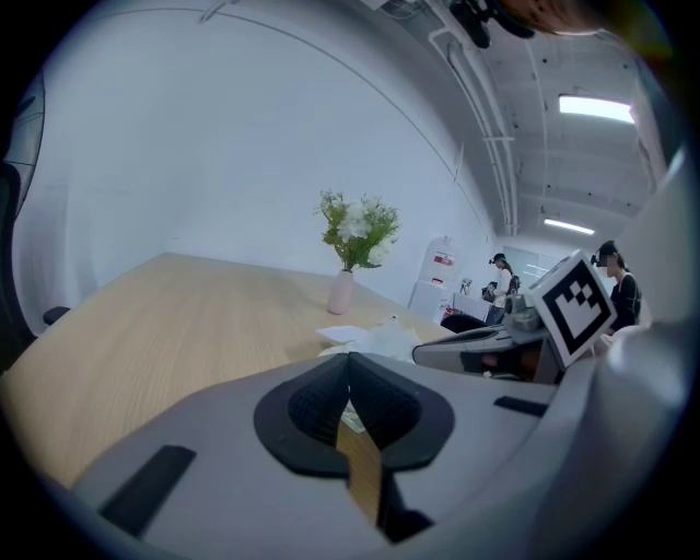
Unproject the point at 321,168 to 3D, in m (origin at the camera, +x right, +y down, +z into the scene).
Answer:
(-0.140, -0.553, 0.751)

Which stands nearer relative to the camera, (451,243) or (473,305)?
(451,243)

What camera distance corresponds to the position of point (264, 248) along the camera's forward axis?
0.722 metres

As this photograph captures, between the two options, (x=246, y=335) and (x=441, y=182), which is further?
(x=441, y=182)

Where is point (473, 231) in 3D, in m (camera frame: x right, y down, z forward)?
(1.933, -0.706, 2.157)

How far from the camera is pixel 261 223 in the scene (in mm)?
682

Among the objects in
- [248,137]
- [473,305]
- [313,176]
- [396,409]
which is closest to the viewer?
[396,409]

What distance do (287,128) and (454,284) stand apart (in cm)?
259.5

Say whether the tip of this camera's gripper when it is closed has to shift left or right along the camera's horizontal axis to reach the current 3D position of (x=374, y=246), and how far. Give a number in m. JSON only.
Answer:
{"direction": "right", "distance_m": 0.049}

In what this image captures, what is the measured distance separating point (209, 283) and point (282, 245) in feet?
1.416

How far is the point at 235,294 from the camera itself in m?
0.373

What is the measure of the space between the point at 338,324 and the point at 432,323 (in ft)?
1.349

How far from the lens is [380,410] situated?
74 mm

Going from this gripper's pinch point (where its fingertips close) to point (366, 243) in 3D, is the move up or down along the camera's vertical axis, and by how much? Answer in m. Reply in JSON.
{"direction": "up", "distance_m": 0.131}

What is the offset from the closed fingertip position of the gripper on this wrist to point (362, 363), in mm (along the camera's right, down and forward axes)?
(0, -2, -19)

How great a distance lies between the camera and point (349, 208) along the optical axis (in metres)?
0.365

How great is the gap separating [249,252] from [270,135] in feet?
1.809

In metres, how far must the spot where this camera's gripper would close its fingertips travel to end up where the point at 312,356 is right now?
0.175

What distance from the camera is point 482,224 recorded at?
2403mm

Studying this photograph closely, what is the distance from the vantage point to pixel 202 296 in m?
0.305

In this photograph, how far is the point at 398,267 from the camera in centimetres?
131.4

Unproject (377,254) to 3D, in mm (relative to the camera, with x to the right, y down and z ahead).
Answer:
(64, -49, 354)

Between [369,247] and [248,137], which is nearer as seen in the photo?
[369,247]

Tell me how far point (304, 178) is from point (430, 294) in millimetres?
1342

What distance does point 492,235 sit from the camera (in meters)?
3.031

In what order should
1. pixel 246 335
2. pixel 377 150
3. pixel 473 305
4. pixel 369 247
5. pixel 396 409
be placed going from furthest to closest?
pixel 473 305
pixel 377 150
pixel 369 247
pixel 246 335
pixel 396 409

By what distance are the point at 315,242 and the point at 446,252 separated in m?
1.170
